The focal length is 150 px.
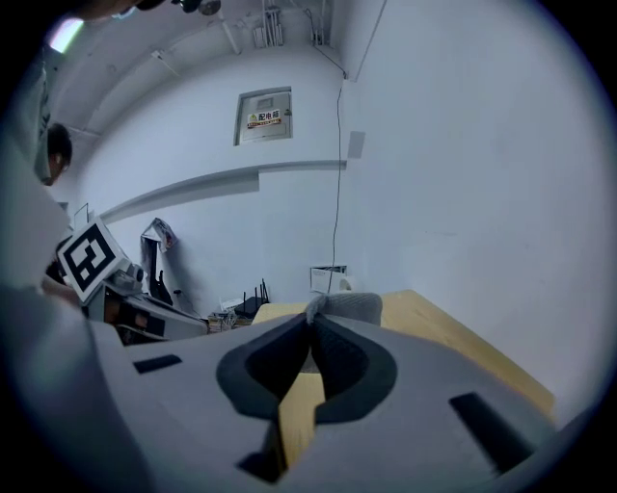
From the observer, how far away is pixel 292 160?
0.933 meters

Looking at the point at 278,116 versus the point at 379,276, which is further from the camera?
the point at 278,116

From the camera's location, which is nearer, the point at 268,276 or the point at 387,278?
the point at 387,278

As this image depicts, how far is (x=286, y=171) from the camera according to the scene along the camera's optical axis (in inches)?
38.96

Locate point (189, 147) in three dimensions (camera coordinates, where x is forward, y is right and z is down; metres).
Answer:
(0.901, -1.037, -0.827)

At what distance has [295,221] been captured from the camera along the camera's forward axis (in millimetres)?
1046

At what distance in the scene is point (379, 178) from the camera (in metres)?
0.698

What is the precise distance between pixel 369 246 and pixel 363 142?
69.6 cm

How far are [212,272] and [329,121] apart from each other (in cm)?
160.7

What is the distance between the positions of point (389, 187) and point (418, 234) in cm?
28.0

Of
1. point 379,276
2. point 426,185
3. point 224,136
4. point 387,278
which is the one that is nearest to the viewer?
point 426,185

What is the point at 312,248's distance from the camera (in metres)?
1.080

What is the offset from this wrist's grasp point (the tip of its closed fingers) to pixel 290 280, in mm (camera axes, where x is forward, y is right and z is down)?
(1011, -141, 242)

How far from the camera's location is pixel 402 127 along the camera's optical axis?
1.423 feet

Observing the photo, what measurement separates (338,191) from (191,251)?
56.13 inches

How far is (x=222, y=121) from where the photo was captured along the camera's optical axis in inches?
34.65

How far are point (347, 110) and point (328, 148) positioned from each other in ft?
1.148

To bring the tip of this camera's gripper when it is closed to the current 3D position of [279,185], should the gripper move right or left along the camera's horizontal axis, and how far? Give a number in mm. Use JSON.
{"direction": "left", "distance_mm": 214}

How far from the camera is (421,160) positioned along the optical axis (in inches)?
15.34

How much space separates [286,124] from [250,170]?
0.460 meters

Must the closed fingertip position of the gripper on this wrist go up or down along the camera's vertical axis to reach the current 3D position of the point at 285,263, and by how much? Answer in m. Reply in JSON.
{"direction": "down", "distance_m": 0.101}

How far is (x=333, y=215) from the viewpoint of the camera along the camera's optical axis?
1.042 m

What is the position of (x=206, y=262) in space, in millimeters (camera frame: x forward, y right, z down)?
(1175, -950, 177)

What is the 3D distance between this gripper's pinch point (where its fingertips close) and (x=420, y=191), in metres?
0.568

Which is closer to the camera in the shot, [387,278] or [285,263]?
[387,278]

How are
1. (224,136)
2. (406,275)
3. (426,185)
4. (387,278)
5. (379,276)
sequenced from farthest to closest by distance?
(224,136) → (379,276) → (387,278) → (406,275) → (426,185)

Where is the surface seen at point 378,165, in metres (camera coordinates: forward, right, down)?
(0.686, 0.372, -0.423)
